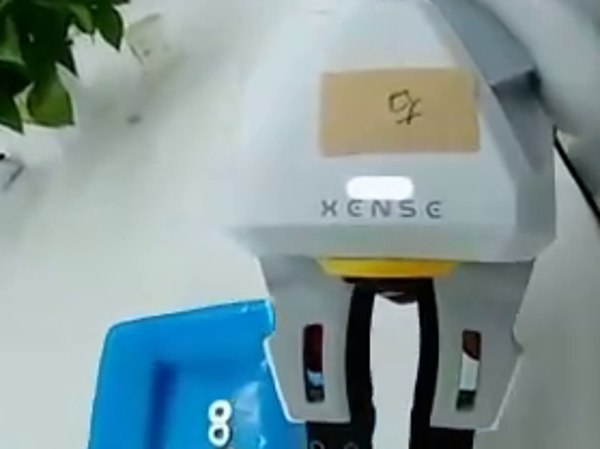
| distant one of pixel 338,63, pixel 216,170 | pixel 216,170 |
| farther object (pixel 54,166 | pixel 340,168) | pixel 54,166 |
| pixel 375,65 range from camera | 7.5 cm |
| depth at pixel 502,368 | 13.0 cm |
| pixel 209,160 z-depth | 46.4 cm |
| Distance (pixel 375,65, pixel 54,166) | 62.9 cm |
